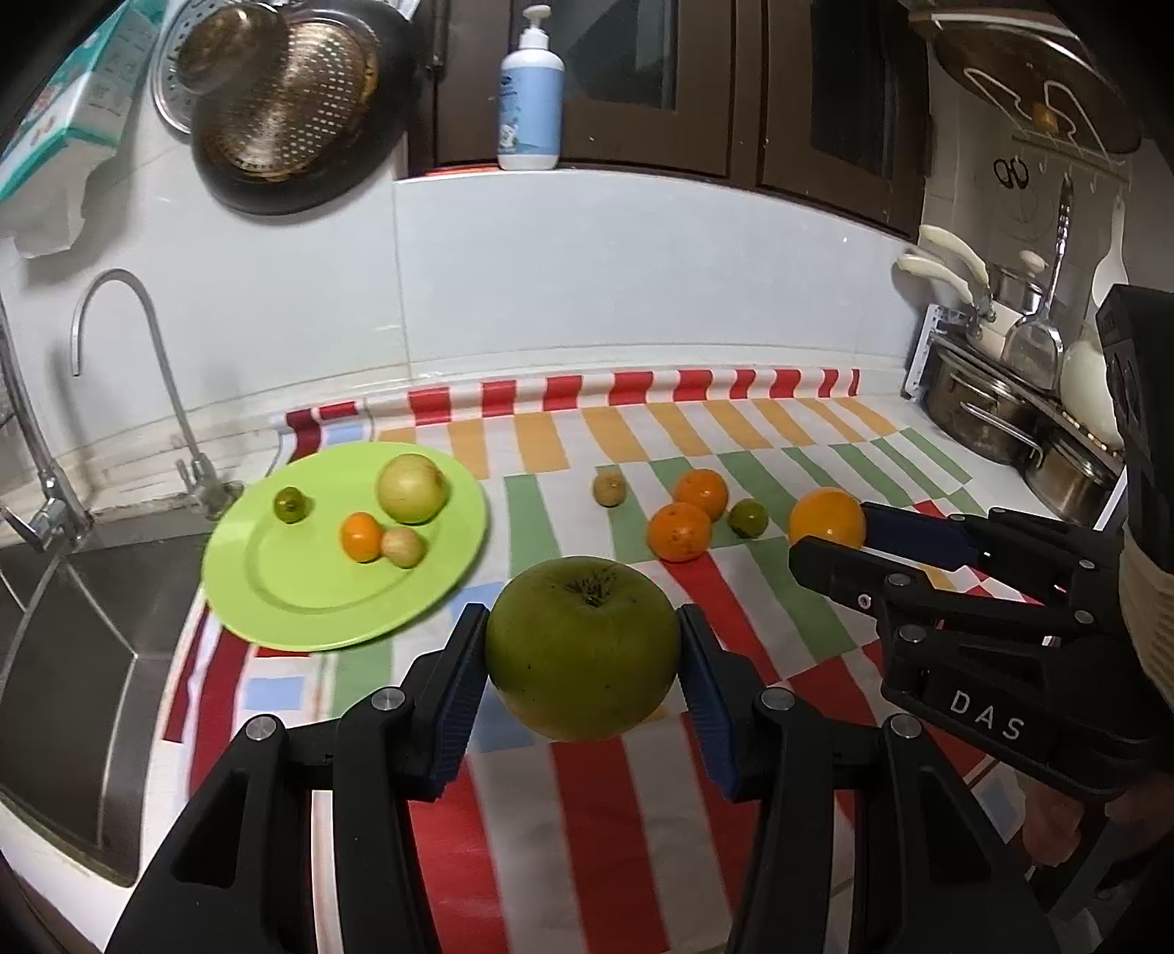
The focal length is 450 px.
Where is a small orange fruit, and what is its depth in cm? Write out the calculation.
Location: (679, 528)
Opposite edges: (646, 532), (711, 532)
Apparent span = 711 - 646 = 65 px
True span: about 4.2 cm
Depth = focal length * true span / apparent span = 450 * 4.2 / 65 = 29.1 cm
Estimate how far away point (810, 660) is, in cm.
23.1
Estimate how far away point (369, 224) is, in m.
0.32
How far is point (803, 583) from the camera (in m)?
0.14
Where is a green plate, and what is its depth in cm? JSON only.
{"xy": [283, 584], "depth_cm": 25.1}
